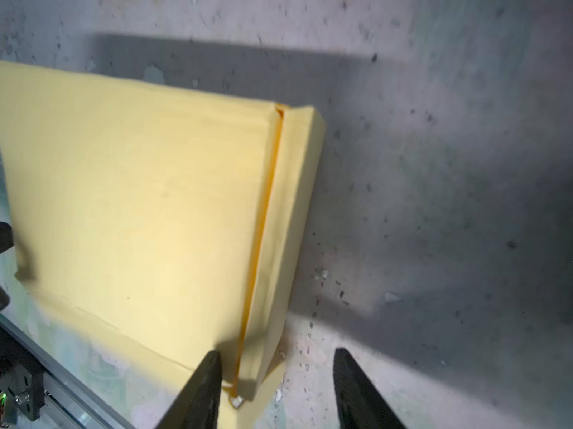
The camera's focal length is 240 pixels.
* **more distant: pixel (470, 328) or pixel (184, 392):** Pixel (470, 328).
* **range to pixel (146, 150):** 0.091 m.
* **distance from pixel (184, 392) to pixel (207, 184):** 0.061 m.
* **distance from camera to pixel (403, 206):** 0.101 m.
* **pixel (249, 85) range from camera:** 0.117 m.
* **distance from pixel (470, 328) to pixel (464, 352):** 0.010 m.
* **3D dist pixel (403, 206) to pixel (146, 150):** 0.103 m.
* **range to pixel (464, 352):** 0.099 m.
